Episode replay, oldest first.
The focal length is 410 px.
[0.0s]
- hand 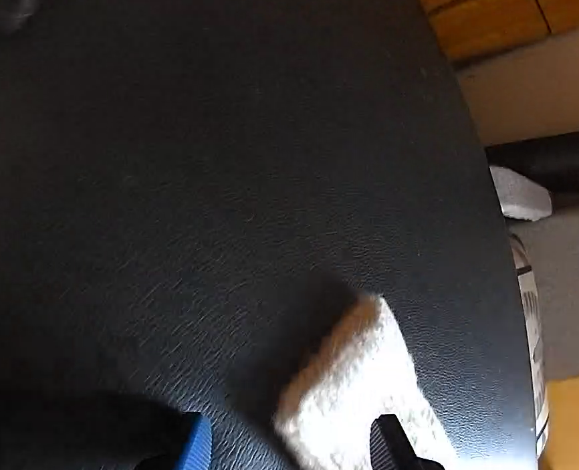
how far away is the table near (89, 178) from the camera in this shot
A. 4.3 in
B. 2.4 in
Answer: A
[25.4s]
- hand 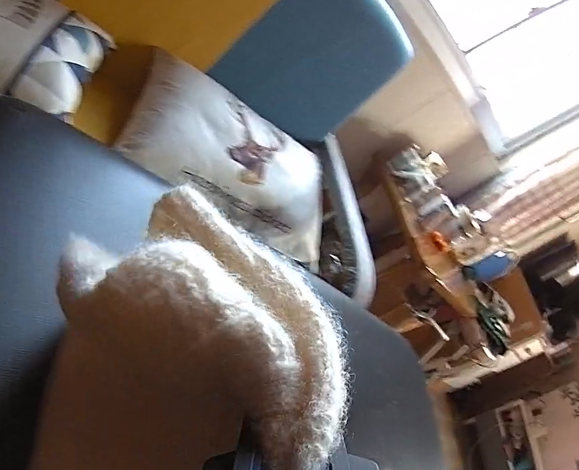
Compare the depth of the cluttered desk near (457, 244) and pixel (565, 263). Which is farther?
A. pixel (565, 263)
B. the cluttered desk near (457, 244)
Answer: A
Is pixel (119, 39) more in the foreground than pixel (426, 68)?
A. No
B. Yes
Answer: B
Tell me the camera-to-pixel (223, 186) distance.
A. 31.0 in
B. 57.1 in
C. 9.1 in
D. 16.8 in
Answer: A
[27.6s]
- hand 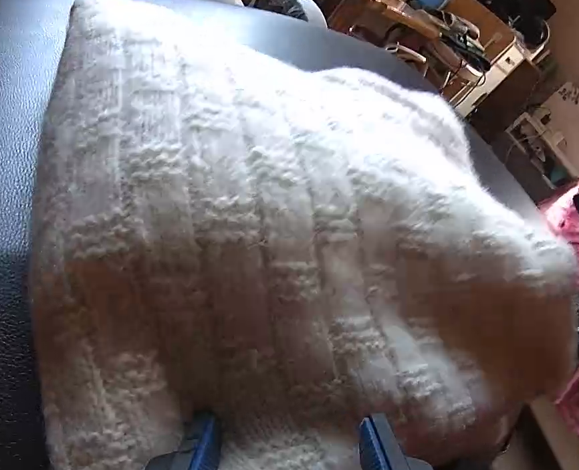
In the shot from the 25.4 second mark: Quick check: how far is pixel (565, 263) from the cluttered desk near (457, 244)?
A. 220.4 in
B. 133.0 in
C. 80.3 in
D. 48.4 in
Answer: D
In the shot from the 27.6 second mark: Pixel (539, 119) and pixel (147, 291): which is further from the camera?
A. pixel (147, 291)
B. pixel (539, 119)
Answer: B
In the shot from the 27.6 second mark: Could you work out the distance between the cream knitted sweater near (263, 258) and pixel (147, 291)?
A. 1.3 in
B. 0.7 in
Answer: A
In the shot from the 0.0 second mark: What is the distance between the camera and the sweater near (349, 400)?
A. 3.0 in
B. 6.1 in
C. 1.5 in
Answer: B
